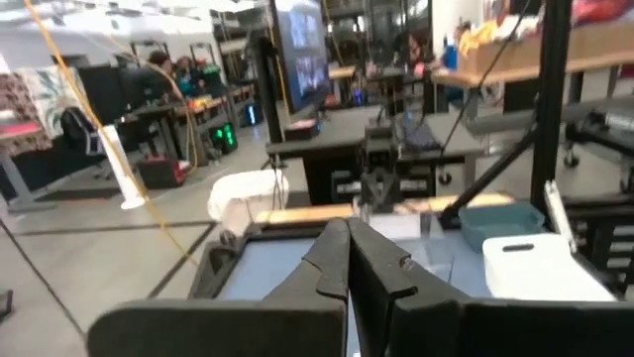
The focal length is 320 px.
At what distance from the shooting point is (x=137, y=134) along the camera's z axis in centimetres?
435.7

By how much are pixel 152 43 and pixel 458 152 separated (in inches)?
209.16

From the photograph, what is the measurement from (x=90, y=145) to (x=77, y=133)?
0.252m

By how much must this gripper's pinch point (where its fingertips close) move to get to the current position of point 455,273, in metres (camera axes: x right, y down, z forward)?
(0.262, 0.164, 0.532)

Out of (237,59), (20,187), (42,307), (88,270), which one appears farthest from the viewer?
(237,59)

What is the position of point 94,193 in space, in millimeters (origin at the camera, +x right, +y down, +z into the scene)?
(-3053, 165, 4314)

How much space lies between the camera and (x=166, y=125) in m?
4.435

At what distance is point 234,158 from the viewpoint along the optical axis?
16.600 feet

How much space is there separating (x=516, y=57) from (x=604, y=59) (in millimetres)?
595

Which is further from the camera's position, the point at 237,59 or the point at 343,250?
the point at 237,59

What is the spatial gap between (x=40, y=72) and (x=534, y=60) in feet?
19.061

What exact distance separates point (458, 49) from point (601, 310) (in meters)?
2.569

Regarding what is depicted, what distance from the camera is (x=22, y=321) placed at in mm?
2044

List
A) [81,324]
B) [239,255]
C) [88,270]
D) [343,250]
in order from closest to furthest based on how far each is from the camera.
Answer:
[343,250]
[239,255]
[81,324]
[88,270]

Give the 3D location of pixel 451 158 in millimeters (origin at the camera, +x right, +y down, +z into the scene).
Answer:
(456, -82, 1110)

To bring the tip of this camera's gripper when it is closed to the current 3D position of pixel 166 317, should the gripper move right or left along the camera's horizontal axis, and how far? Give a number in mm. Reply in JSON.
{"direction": "left", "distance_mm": 27}

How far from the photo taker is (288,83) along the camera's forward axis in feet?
3.514

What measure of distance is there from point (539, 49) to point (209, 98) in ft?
14.642

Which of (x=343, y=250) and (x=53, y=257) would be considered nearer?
(x=343, y=250)

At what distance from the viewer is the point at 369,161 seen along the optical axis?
0.632 metres

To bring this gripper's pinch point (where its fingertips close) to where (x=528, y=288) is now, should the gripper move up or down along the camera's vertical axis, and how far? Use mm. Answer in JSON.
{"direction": "down", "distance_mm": 168}

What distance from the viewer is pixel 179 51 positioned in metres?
5.166

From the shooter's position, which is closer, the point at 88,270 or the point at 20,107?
the point at 88,270

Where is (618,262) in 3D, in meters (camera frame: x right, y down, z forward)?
(0.698, 0.188, 0.742)

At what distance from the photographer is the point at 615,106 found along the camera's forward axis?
214.2 centimetres

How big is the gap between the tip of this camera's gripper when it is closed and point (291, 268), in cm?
65.7

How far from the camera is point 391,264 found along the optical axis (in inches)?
2.81
